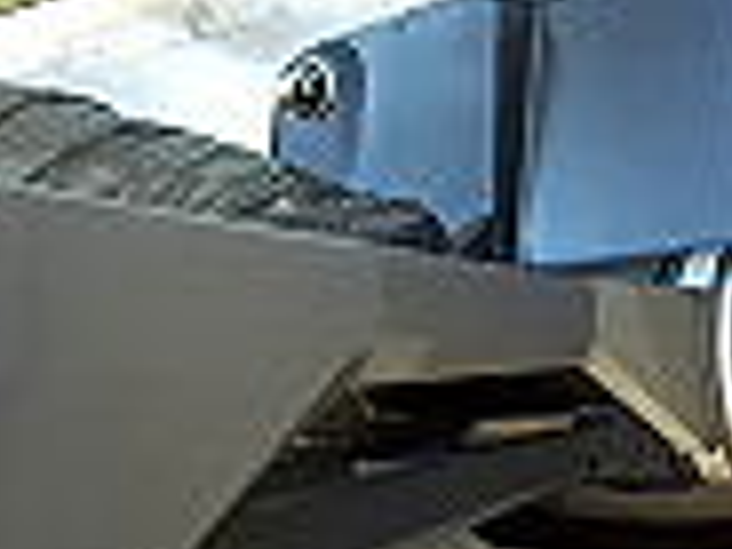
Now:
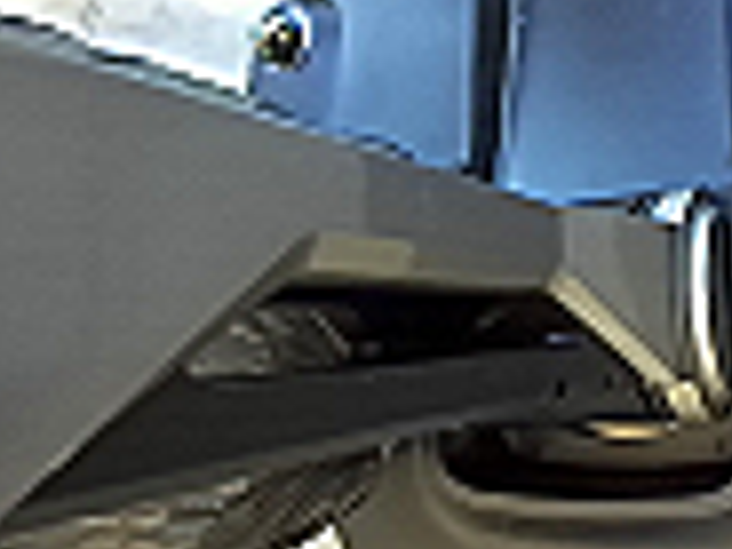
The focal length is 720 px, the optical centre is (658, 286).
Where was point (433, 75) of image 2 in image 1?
[457, 128]
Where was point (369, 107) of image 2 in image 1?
[393, 161]
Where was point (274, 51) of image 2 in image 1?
[297, 99]
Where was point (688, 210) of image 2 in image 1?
[714, 273]
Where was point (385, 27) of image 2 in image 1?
[410, 80]
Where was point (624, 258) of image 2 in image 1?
[656, 333]
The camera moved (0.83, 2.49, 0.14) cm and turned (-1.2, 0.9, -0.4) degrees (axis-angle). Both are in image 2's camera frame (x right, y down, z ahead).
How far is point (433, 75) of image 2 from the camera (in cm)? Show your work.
Same point in image 1: (457, 128)
Lens distortion: small
Corrected for the turn = (457, 128) rotated by (1.2, -0.9, 0.4) degrees = (445, 110)
Shift in y = 110 - 75 = 35 px
Pixels from centre = 110 - 286 = -176 px
Depth = (focal length × move down - pixels from centre × move ahead) / shift = (720 × 2.49 - (-176) × 0.14) / 35 = (1792.8 - (-24.64)) / 35 = 1817.44 / 35 = 51.9 cm
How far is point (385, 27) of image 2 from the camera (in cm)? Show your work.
Same point in image 1: (410, 80)
Lens distortion: small
Corrected for the turn = (410, 80) rotated by (1.2, -0.9, 0.4) degrees = (397, 61)
Shift in y = 61 - 27 = 34 px
Pixels from centre = 61 - 286 = -225 px
Depth = (focal length × move down - pixels from centre × move ahead) / shift = (720 × 2.49 - (-225) × 0.14) / 34 = (1792.8 - (-31.5)) / 34 = 1824.3 / 34 = 53.7 cm
